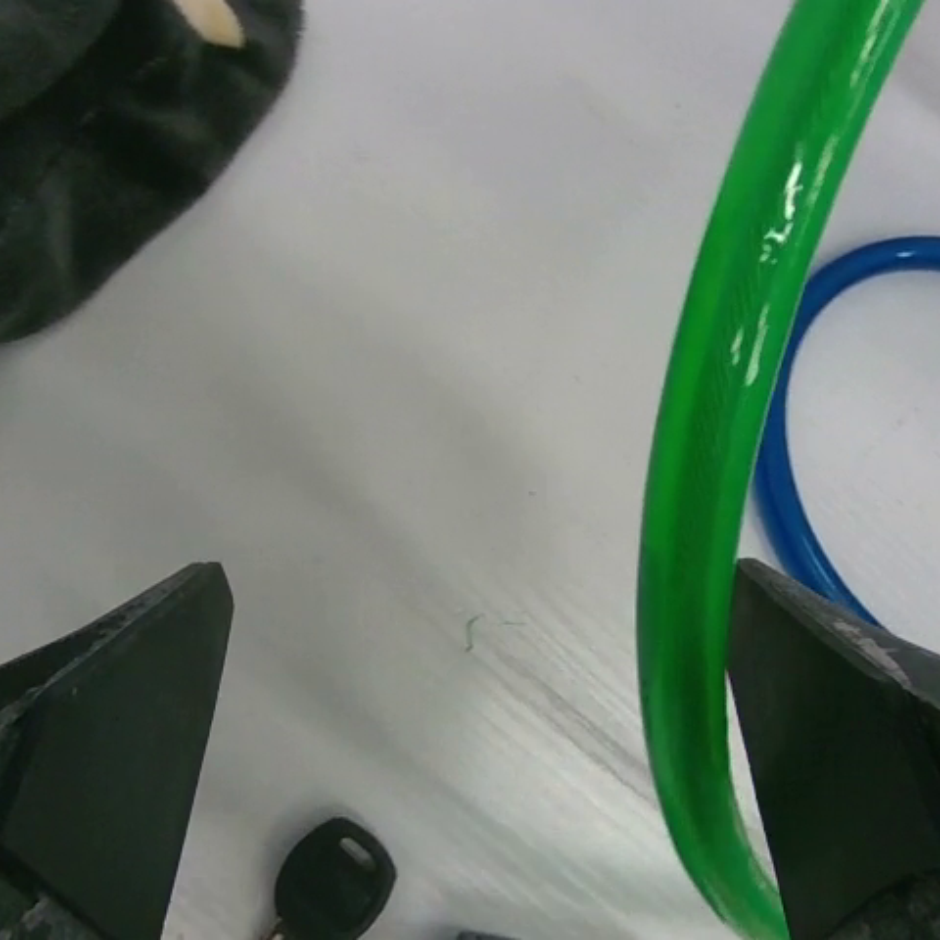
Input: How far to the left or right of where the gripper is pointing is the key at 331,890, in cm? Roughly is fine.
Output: 4 centimeters left, more or less.
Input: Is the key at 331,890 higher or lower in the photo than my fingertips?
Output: The key at 331,890 is lower in the photo.
